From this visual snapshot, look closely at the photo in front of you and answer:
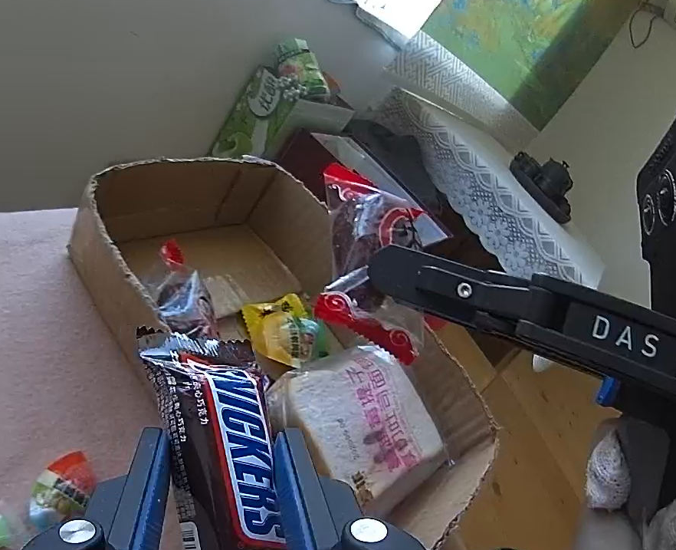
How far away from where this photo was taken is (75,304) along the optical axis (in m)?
0.237

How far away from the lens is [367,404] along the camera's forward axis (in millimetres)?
252

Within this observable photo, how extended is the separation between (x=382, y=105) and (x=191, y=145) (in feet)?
1.812

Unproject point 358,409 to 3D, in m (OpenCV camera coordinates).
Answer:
(0.012, 0.070, 0.245)

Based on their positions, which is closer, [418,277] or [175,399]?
[175,399]

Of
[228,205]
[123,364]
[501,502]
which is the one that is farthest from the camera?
[501,502]

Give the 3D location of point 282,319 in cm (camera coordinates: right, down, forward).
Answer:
(-3.6, 2.9, 30.2)

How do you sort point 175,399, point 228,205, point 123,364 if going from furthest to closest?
point 228,205
point 123,364
point 175,399

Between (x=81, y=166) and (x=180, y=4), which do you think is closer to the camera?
(x=180, y=4)

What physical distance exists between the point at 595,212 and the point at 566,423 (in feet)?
4.002

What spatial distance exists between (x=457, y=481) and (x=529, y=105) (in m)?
1.873

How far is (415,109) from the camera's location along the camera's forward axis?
1.154 metres

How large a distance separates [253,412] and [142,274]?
19.3 cm

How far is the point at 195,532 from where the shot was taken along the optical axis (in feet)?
0.333

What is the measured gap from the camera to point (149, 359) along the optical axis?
11.9cm

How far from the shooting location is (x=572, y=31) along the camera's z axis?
1.502 metres

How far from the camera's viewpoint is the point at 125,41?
0.589m

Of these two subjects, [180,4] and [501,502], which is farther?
[501,502]

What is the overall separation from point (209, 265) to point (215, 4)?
1.787ft

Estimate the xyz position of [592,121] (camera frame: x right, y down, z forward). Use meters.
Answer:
(1.258, -0.738, 1.955)

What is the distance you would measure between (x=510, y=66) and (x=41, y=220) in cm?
155.4

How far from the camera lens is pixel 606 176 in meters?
1.962

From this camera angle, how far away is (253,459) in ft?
0.367
